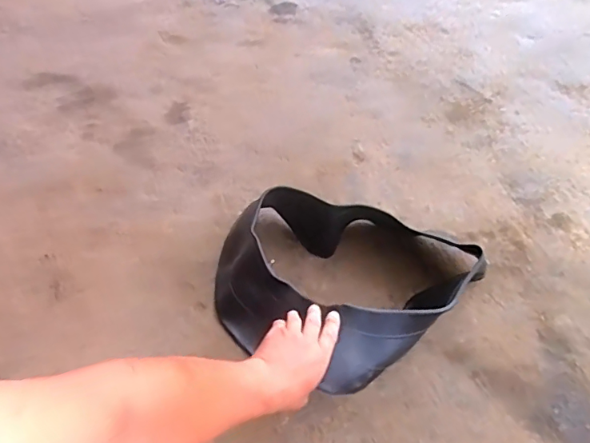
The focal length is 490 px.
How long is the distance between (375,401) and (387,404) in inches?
0.70

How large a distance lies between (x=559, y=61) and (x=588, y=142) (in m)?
0.340

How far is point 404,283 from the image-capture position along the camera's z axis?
87.8 centimetres

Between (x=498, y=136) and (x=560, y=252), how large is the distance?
13.48 inches

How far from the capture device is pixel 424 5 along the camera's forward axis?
156.8 centimetres

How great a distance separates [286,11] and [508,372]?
1.187 m

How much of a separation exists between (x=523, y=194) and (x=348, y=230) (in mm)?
394

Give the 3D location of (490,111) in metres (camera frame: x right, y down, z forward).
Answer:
(0.487, -0.274, 1.226)

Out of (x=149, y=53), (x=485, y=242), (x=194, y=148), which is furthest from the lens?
(x=149, y=53)

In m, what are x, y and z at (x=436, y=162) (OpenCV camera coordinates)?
(0.312, -0.129, 1.083)

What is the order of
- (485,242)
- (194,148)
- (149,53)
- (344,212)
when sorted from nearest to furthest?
(344,212) < (485,242) < (194,148) < (149,53)

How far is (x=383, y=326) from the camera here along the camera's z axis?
0.706 metres

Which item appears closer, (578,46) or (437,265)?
(437,265)

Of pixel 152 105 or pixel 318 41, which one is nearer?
pixel 152 105

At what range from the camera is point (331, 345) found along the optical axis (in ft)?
2.145

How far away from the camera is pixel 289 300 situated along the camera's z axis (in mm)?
787

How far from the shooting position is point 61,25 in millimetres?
1312

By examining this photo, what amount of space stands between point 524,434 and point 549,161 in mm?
636

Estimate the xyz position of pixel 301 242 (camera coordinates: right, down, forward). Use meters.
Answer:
(0.012, 0.038, 0.878)

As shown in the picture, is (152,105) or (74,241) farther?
(152,105)

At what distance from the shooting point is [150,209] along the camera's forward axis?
3.136 ft

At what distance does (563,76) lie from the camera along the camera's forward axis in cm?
133.9

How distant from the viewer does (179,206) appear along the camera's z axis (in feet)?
3.167
